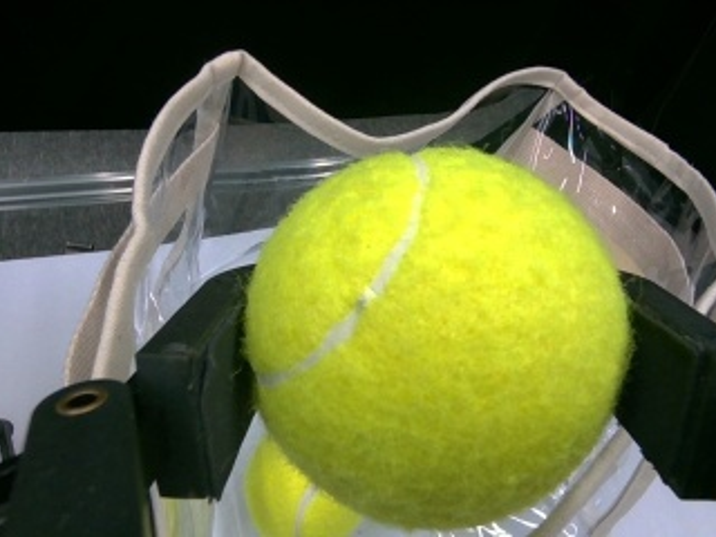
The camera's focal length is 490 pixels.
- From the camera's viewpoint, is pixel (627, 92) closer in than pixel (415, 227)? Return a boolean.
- false
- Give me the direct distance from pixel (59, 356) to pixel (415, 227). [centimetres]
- 31.9cm
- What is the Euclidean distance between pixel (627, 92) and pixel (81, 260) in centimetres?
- 138.3cm
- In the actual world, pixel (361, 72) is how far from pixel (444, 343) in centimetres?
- 119.0cm
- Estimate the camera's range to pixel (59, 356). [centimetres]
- 31.3cm
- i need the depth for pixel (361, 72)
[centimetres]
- 115.4cm
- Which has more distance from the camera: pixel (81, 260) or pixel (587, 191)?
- pixel (81, 260)
